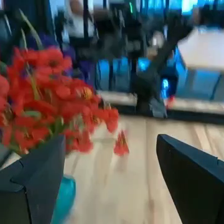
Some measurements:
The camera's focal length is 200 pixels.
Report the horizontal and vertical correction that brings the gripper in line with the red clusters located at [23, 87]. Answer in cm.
left by 8.1, then up by 0.7

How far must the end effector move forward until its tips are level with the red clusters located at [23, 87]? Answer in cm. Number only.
9.5

